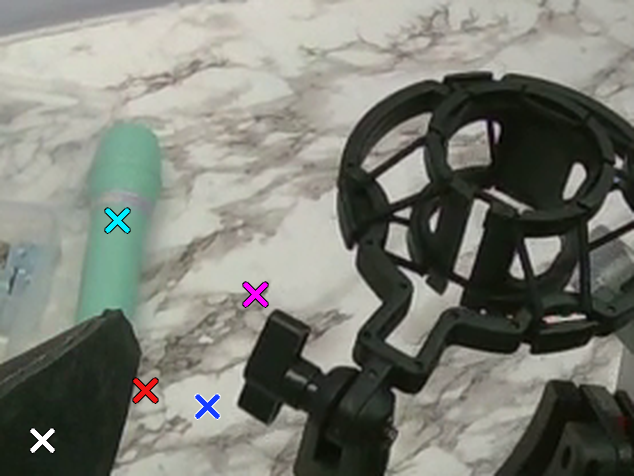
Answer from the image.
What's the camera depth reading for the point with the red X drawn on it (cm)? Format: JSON {"answer_cm": 53.6}
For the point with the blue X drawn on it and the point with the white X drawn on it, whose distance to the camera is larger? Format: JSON {"answer": "point with the blue X drawn on it"}
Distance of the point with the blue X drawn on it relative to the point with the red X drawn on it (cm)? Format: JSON {"answer_cm": 3.7}
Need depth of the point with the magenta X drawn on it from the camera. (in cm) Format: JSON {"answer_cm": 58.5}
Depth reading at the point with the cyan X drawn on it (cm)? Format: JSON {"answer_cm": 56.6}
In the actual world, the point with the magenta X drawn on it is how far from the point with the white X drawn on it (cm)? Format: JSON {"answer_cm": 46.5}
